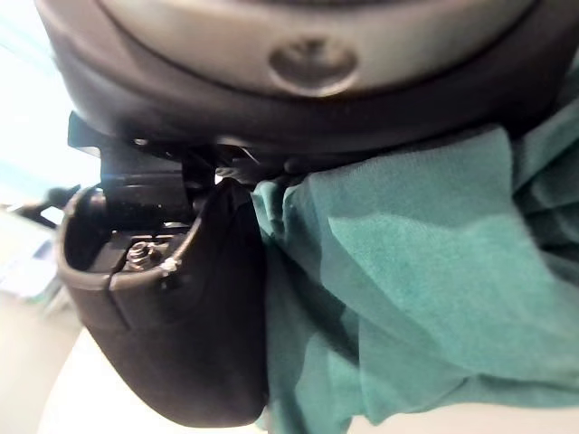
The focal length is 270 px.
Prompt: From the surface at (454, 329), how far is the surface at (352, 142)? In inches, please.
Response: The distance is about 2 in.

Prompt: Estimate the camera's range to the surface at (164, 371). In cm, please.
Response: It's 7 cm away.

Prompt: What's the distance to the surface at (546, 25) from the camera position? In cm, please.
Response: Its depth is about 5 cm.

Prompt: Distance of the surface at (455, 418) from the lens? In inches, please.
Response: The camera is 3 in from the surface at (455, 418).

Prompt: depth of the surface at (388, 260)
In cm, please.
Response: The depth is 7 cm.

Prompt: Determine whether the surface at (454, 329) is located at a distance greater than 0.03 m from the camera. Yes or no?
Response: yes

